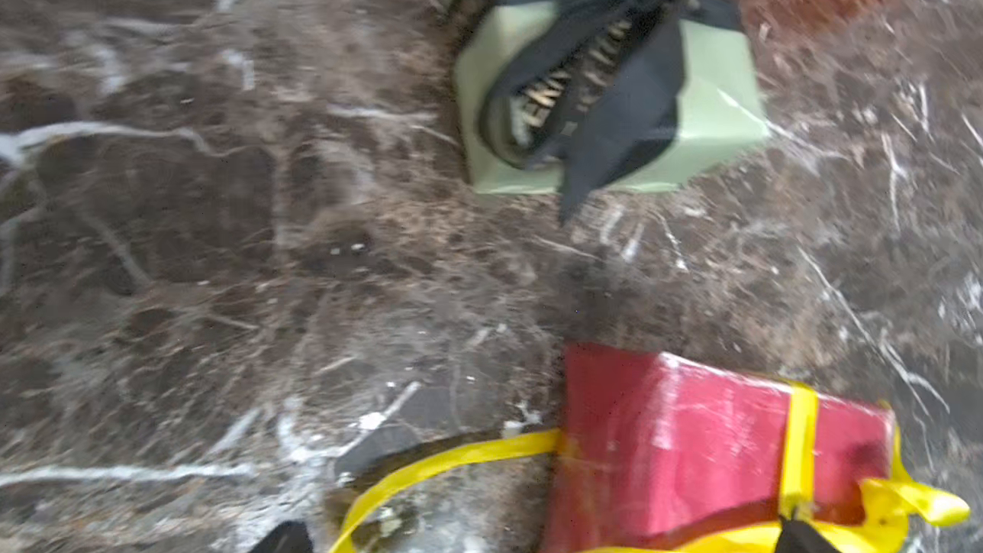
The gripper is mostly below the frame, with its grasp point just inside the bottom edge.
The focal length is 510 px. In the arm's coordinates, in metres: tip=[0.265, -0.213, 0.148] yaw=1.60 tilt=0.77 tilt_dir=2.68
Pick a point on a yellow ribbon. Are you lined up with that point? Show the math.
Yellow ribbon: at (894, 499)
Spot straight below the gripper: (405, 448)
Gap right in the image ≈ 0.178 m
Gap up in the image ≈ -0.017 m
Image right, in the arm's axes = (cos(yaw), sin(yaw)) = (cos(1.60), sin(1.60)) = (-0.029, 1.000)
Image up, in the arm's axes = (-sin(yaw), cos(yaw)) = (-1.000, -0.029)
Move = gap right · image right + gap up · image up = 0.178 · (-0.029, 1.000) + (-0.017) · (-1.000, -0.029) = (0.012, 0.178) m
Goal = tip + move = (0.265, -0.213) + (0.012, 0.178) = (0.277, -0.035) m
Length of the move = √(0.012² + 0.178²) = 0.178 m
Lined up (within 0.02 m)? 0.178 ≥ 0.02, so no
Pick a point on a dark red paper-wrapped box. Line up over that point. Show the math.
Dark red paper-wrapped box: at (676, 428)
Spot straight below the gripper: (405, 448)
Gap right in the image ≈ 0.082 m
Gap up in the image ≈ 0.012 m
Image right, in the arm's axes = (cos(yaw), sin(yaw)) = (cos(1.60), sin(1.60)) = (-0.029, 1.000)
Image up, in the arm's axes = (-sin(yaw), cos(yaw)) = (-1.000, -0.029)
Move = gap right · image right + gap up · image up = 0.082 · (-0.029, 1.000) + 0.012 · (-1.000, -0.029) = (-0.014, 0.082) m
Goal = tip + move = (0.265, -0.213) + (-0.014, 0.082) = (0.251, -0.131) m
Length of the move = √((-0.014)² + 0.082²) = 0.083 m
Lined up to begin with (within 0.02 m)? 0.083 ≥ 0.02, so no
